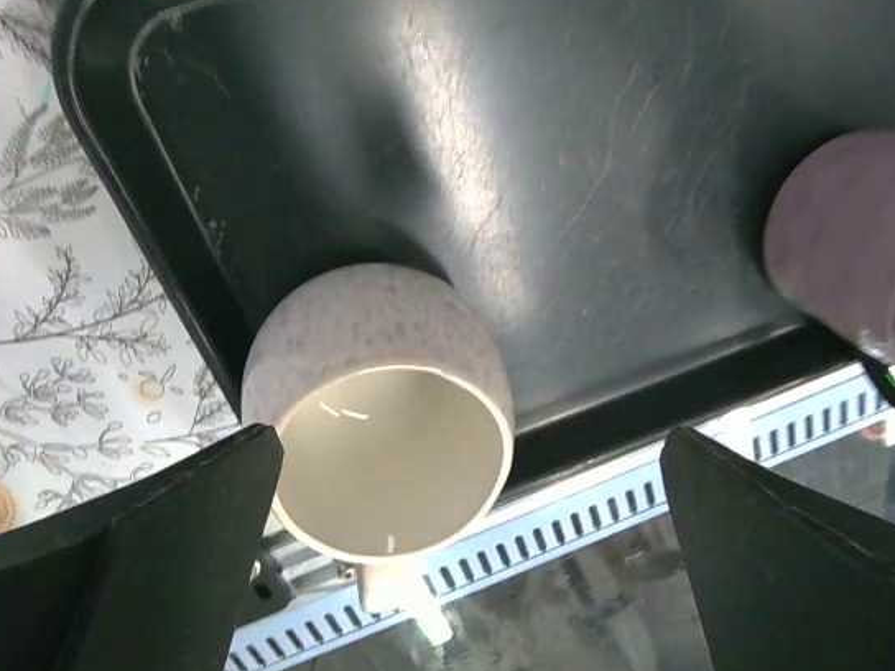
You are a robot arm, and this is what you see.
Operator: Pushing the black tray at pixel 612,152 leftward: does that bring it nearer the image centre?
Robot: yes
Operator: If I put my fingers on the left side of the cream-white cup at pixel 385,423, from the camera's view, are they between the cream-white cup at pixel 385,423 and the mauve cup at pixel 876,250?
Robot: no
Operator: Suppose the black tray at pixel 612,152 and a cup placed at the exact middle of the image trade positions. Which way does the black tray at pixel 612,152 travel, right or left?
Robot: left
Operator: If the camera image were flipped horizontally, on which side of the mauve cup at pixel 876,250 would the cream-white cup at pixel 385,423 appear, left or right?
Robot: right
